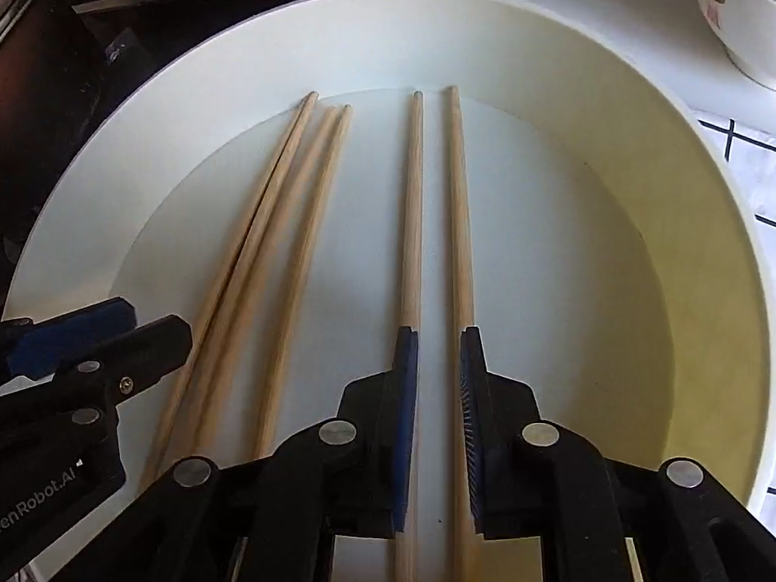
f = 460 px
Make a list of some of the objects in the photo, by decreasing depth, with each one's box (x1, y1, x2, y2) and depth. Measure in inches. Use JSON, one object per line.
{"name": "wooden chopstick", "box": [192, 109, 336, 457], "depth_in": 6.7}
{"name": "wooden chopstick", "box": [253, 106, 352, 459], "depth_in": 6.5}

